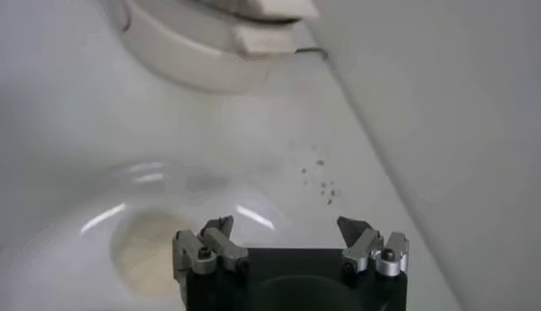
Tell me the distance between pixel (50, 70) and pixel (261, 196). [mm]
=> 322 mm
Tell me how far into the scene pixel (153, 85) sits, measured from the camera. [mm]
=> 416 mm
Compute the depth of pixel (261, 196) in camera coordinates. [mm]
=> 393 mm
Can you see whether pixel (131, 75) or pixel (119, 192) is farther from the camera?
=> Pixel (131, 75)
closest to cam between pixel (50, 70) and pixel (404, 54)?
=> Pixel (50, 70)
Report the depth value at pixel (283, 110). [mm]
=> 507 mm
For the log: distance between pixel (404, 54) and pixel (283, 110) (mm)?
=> 237 mm
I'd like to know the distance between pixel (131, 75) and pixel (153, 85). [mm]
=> 33 mm
